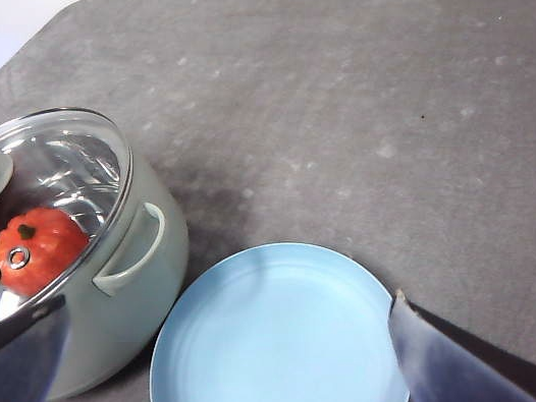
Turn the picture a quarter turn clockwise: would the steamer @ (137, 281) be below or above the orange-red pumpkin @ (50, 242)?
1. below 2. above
1
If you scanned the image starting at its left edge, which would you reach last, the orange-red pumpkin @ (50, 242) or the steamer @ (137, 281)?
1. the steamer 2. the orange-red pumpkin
1
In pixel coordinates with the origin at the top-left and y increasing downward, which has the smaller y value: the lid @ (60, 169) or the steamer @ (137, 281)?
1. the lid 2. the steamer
1
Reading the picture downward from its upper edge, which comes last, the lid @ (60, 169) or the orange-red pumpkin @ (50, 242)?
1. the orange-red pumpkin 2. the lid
1
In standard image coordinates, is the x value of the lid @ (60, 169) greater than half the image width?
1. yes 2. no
2
